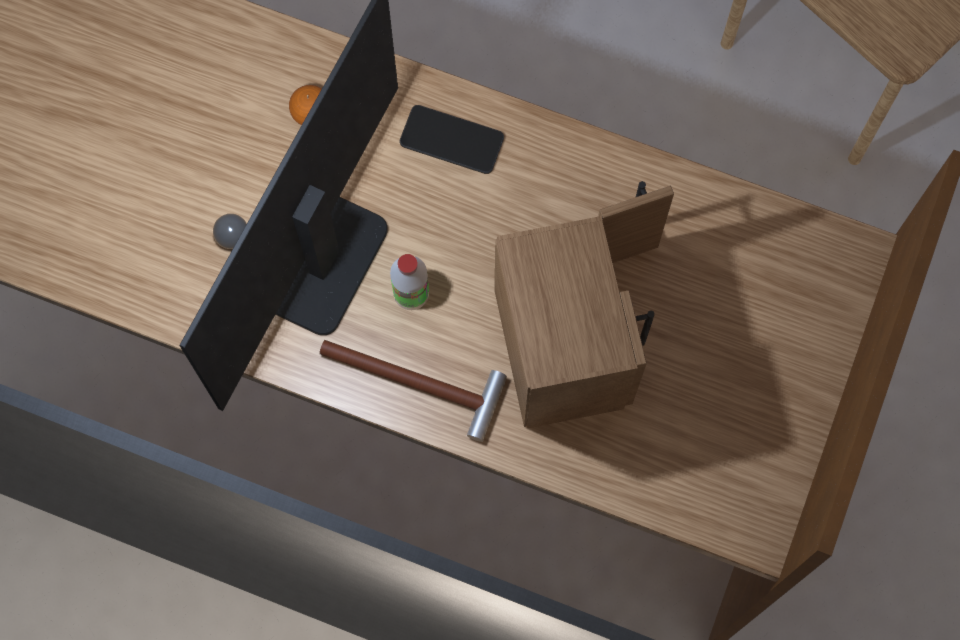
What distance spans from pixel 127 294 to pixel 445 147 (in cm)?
56.3

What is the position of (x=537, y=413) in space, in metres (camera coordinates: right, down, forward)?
(0.087, 0.141, 2.693)

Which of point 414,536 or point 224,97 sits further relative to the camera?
point 414,536

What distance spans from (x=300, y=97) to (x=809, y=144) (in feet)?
4.644

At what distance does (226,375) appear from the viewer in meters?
2.635

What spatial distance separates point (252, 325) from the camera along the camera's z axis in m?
2.649

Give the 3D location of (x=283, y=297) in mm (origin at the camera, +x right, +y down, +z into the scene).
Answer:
(-303, -35, 2754)

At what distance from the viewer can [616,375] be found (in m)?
2.562

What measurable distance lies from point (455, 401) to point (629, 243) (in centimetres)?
36.6

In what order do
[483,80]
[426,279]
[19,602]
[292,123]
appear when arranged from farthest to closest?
[483,80] → [19,602] → [292,123] → [426,279]

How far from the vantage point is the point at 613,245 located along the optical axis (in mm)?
2760

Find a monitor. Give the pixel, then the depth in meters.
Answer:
[296, 224], 2.608 meters

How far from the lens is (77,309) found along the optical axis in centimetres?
283.6

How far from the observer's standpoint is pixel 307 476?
12.025 ft

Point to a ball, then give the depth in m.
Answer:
(228, 230), 2.812 m

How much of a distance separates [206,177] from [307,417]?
36.09 inches

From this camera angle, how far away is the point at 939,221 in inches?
98.81

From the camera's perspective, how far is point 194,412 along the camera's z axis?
3.703 m

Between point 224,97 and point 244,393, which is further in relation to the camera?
point 244,393
